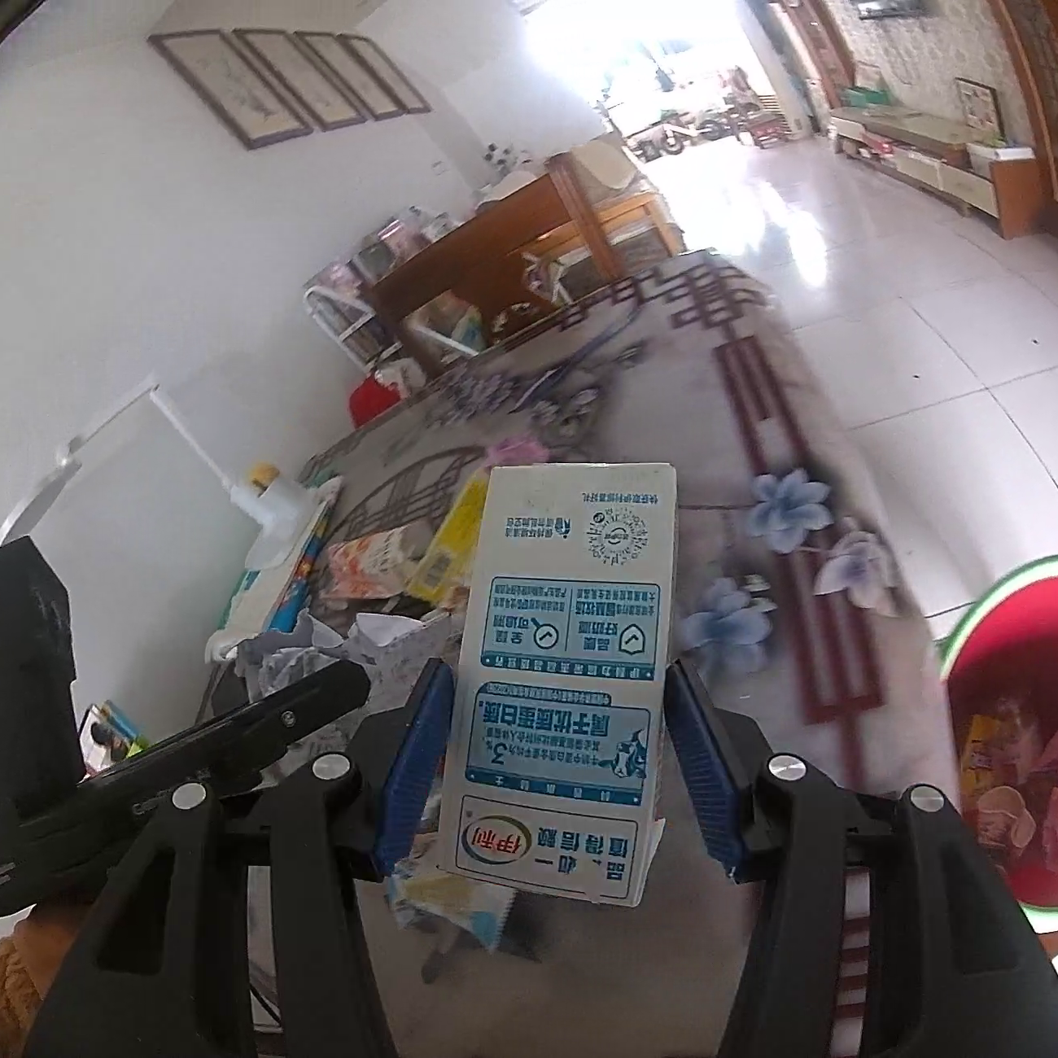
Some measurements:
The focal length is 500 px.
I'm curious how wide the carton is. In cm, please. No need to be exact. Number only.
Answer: 5
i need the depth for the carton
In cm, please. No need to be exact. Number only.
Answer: 11
